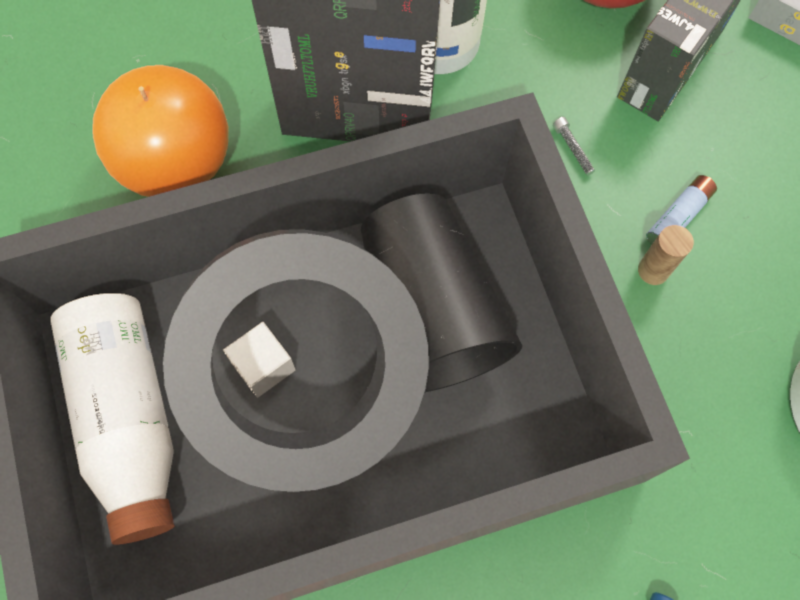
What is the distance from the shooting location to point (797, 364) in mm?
480

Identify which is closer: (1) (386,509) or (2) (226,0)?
(1) (386,509)

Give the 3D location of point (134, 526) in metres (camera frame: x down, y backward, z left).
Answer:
(0.107, -0.412, 0.125)

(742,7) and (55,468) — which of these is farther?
(742,7)

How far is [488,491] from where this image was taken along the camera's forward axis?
0.46 metres

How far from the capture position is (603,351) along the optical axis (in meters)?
0.43

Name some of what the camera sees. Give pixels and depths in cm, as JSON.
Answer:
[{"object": "bottle", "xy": [116, 412], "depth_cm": 42.3}]

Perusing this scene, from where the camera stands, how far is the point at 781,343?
1.604 ft

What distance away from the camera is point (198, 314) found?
37.0 centimetres

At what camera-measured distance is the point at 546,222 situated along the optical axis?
0.46m

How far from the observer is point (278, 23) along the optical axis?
0.43m

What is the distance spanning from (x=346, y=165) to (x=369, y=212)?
62 millimetres

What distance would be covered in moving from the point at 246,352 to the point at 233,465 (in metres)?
0.09

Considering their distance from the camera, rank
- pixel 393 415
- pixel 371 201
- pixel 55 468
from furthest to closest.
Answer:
pixel 371 201 → pixel 55 468 → pixel 393 415

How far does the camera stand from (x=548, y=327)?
488 millimetres

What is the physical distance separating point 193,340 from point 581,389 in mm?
216

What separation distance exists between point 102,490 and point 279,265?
14.8cm

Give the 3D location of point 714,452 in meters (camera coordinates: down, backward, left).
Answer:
(0.082, -0.468, -0.168)
